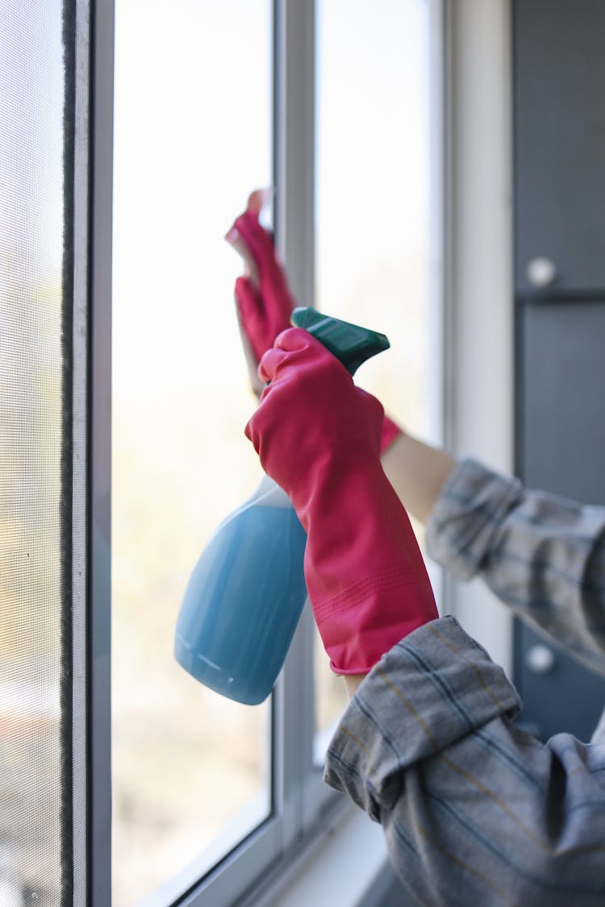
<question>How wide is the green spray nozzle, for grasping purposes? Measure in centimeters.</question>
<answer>Just about 2.6cm.</answer>
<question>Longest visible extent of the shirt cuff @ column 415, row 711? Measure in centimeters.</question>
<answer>Somewhere around 12.9cm.</answer>
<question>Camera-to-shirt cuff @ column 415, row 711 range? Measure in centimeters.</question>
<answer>I'd say 76.8cm.</answer>
